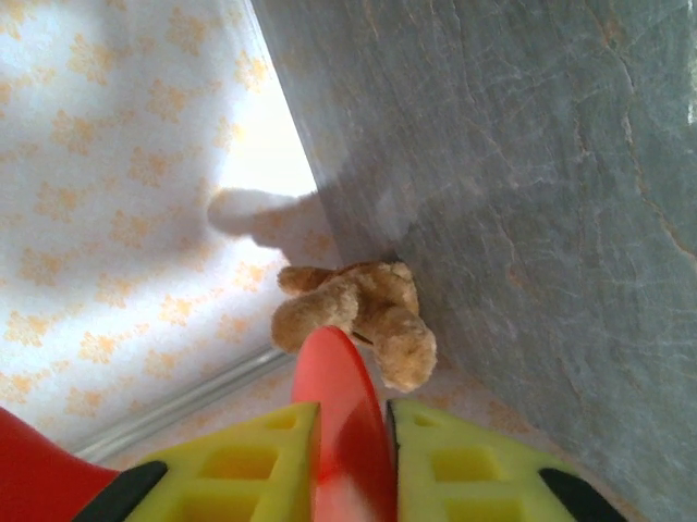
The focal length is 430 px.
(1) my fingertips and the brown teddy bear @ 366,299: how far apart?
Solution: Approx. 38.4 cm.
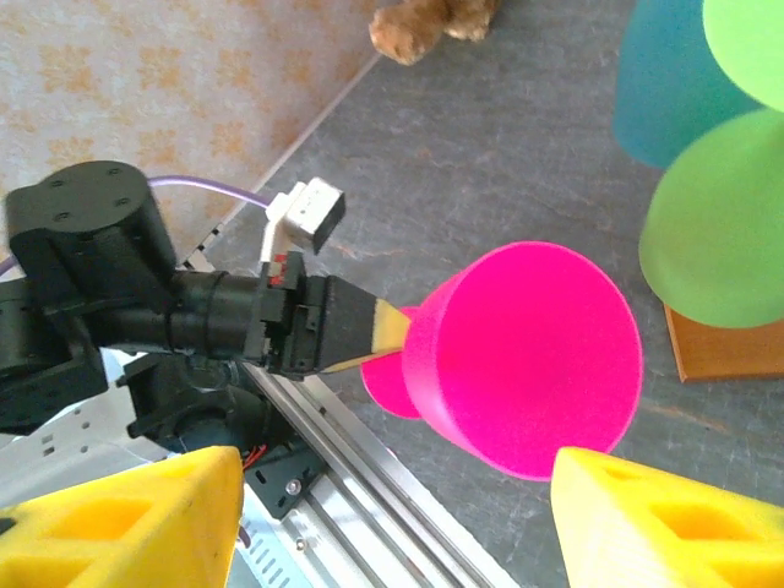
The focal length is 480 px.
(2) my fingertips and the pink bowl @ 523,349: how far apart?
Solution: Approx. 13.6 cm.
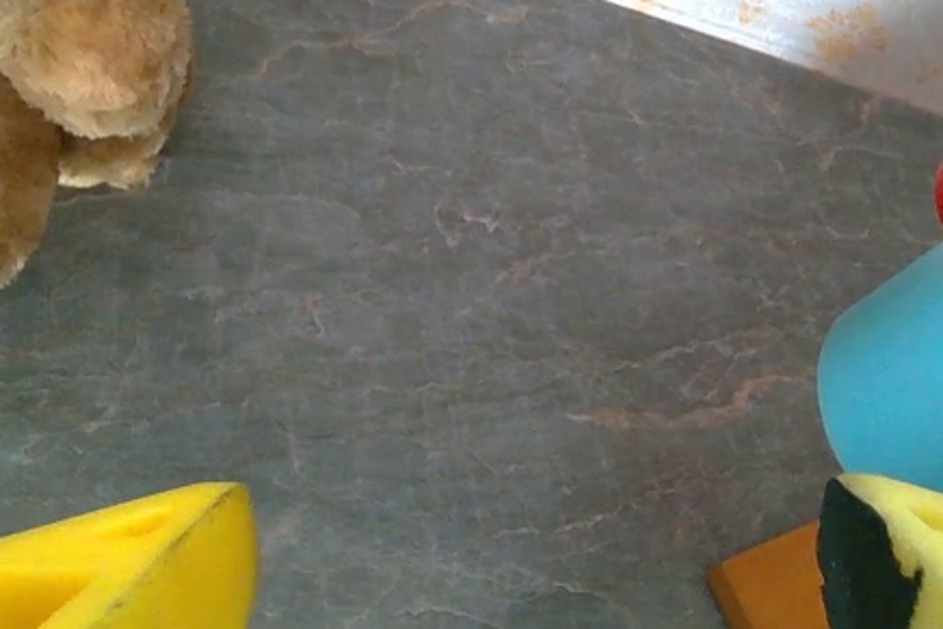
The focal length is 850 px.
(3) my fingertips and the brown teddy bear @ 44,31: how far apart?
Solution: Approx. 25.2 cm.
